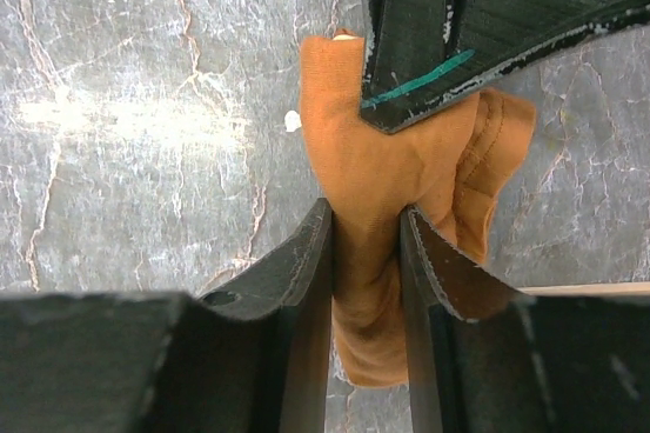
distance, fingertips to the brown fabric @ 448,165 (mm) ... 31
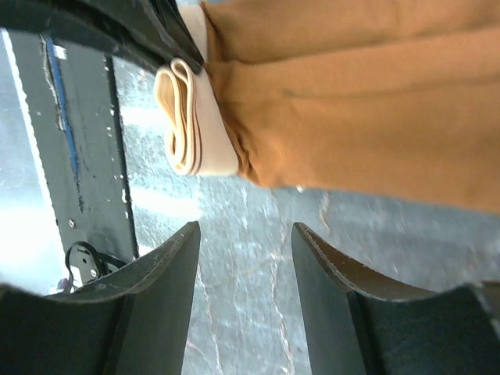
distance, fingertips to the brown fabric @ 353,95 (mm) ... 80
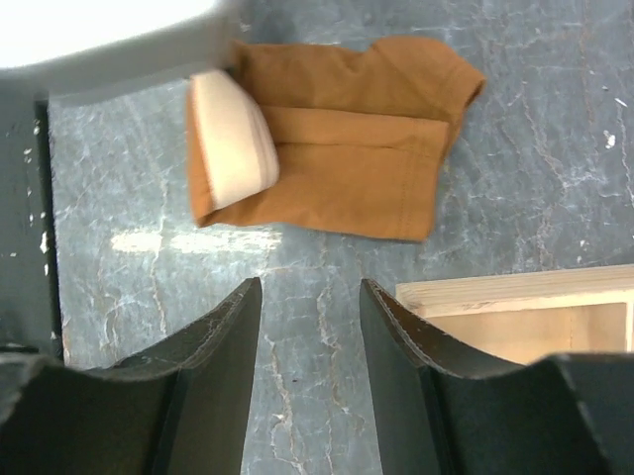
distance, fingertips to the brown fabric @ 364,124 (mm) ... 113
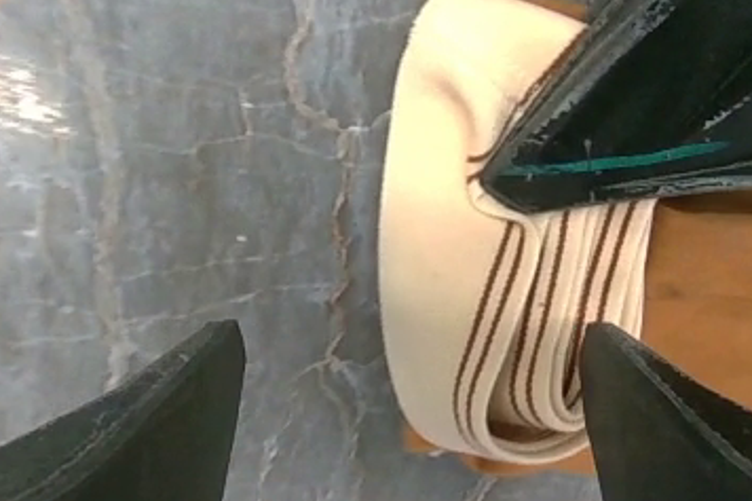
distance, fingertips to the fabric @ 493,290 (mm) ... 23
